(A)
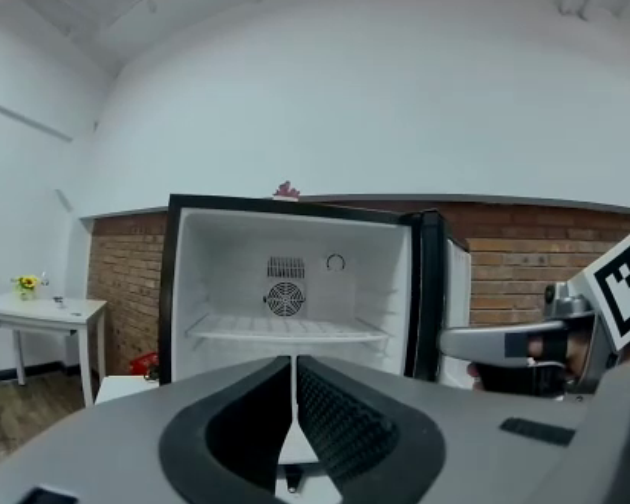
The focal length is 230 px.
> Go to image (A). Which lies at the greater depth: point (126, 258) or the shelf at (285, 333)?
point (126, 258)
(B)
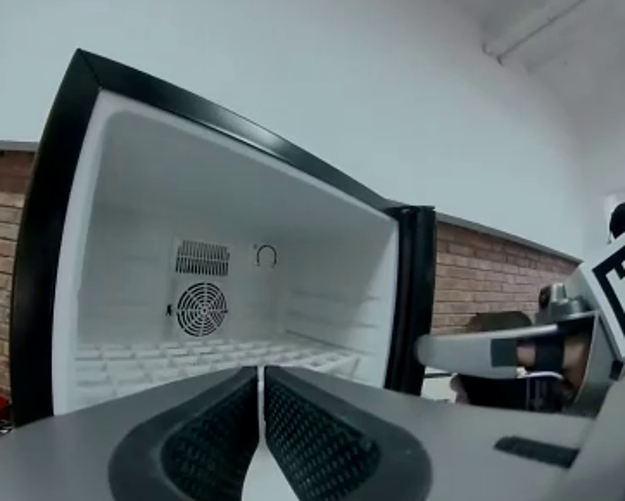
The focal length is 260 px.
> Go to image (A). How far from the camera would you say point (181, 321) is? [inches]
12.2 inches
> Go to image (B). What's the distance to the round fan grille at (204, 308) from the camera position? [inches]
13.8 inches
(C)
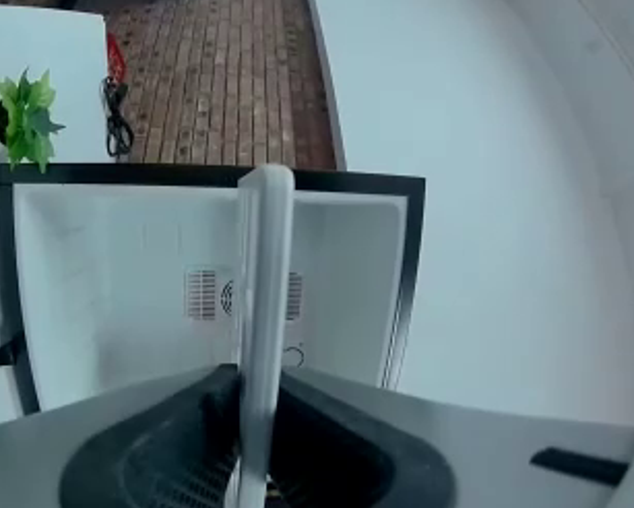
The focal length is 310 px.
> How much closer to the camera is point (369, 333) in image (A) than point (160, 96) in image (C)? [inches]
25.4 inches
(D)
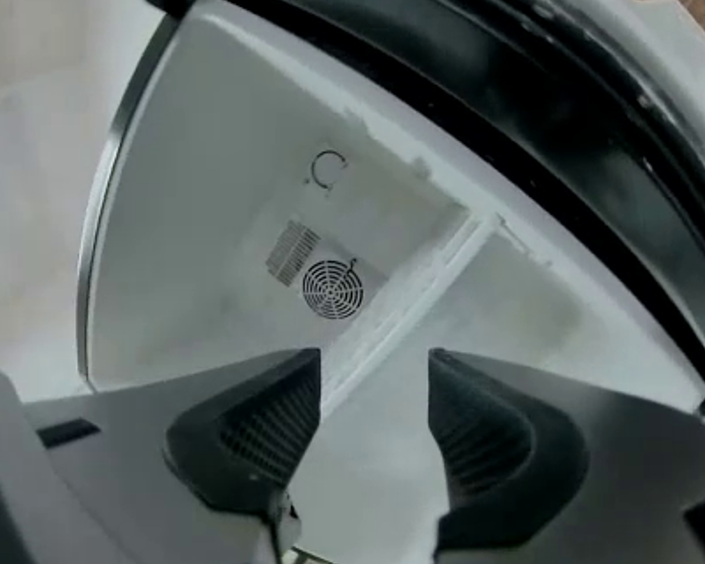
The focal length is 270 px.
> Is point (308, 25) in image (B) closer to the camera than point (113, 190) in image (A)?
yes
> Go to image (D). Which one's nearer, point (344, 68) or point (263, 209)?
point (344, 68)
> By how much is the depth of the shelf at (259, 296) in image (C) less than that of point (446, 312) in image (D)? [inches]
9.2 inches
